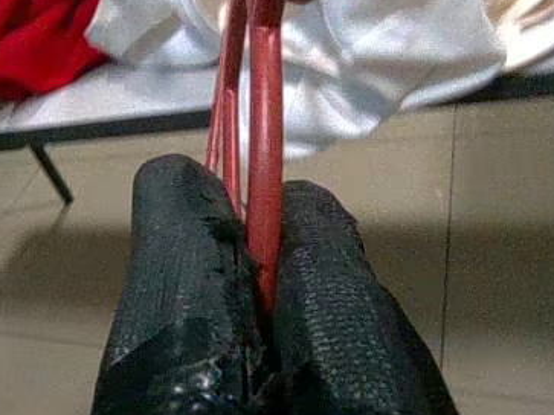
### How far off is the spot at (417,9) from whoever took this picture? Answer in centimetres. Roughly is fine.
26 centimetres

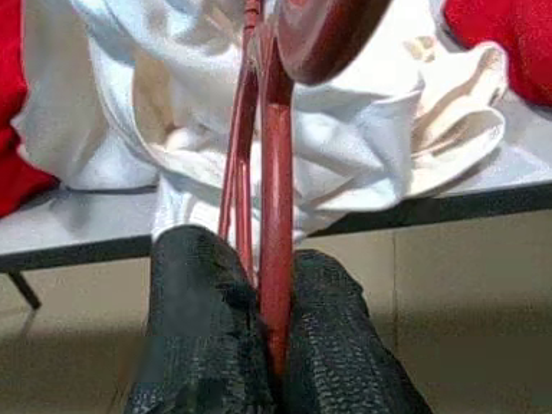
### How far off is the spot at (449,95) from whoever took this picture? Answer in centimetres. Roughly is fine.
29 centimetres

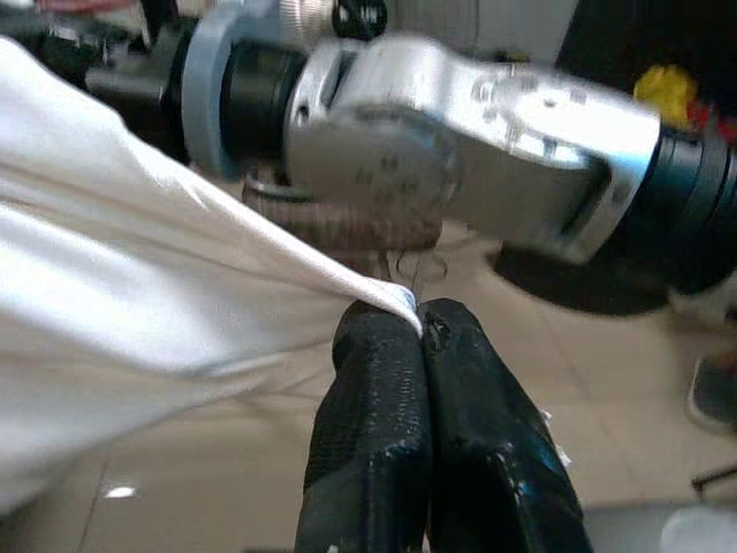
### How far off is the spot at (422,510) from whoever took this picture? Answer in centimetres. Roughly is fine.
6 centimetres

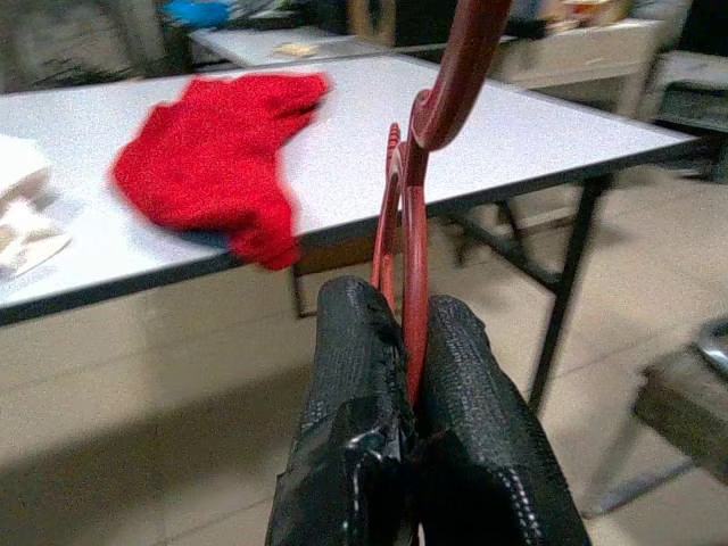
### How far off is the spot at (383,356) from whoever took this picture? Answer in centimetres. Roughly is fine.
7 centimetres

